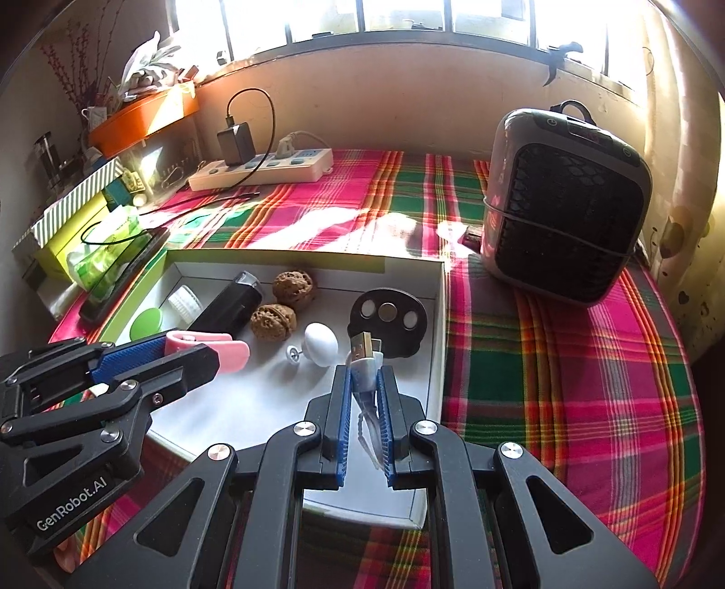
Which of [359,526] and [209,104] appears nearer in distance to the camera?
[359,526]

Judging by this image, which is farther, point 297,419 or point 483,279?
point 483,279

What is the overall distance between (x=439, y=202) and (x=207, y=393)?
28.6 cm

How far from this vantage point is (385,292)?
16.6cm

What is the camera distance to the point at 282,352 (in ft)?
0.569

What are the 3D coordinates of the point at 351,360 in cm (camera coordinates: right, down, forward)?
(-0.4, 2.5, 12.1)

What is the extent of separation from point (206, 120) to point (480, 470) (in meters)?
0.699

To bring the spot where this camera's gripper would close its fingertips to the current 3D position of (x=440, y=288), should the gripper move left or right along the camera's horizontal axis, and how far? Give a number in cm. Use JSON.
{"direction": "right", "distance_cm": 4.6}

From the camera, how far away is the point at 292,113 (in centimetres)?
42.4

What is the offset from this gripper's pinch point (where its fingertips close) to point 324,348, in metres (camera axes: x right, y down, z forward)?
(-0.021, -0.012, 0.022)

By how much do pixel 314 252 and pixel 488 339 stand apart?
0.422 ft

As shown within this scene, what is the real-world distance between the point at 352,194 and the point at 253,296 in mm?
191

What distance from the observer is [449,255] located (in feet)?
0.731

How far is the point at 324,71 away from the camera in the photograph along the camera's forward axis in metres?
0.355

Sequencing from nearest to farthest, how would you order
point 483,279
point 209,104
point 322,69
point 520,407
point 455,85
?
1. point 520,407
2. point 483,279
3. point 455,85
4. point 322,69
5. point 209,104

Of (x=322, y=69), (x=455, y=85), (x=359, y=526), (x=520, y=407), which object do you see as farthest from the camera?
(x=322, y=69)

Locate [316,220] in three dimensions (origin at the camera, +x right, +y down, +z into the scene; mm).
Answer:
(-44, -84, 269)

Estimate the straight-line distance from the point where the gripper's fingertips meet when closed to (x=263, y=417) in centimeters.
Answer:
6.6

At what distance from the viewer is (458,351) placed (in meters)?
0.165

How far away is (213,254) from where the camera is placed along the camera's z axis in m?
0.203

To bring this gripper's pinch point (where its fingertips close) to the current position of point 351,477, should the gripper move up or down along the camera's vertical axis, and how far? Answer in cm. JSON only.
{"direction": "down", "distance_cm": 5.1}

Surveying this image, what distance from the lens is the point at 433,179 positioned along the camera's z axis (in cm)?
33.1

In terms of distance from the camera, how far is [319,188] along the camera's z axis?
331mm

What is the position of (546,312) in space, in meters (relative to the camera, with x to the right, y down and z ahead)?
(0.140, 0.007, 0.176)

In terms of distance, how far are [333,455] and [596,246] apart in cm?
18.4

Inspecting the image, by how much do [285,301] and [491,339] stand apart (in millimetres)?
138

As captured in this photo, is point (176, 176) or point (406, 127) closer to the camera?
point (406, 127)
